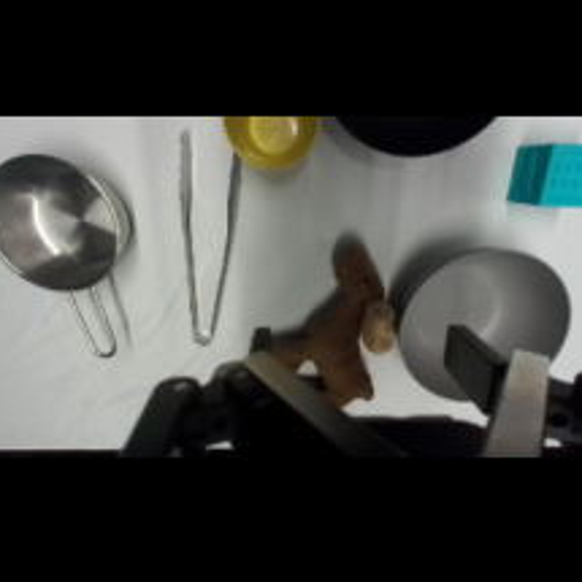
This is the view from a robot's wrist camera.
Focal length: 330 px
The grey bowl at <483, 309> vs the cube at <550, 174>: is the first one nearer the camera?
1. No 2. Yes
1. No
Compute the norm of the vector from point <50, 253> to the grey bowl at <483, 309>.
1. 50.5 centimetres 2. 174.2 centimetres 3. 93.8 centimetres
1. 50.5 centimetres
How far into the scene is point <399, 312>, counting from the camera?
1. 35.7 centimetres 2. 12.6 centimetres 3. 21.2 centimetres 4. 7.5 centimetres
1. 35.7 centimetres
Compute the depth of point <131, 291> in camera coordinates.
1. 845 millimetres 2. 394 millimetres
2. 394 millimetres
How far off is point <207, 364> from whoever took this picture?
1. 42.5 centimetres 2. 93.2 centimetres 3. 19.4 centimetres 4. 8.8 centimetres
1. 42.5 centimetres
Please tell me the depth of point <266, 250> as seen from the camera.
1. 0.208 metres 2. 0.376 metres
2. 0.376 metres
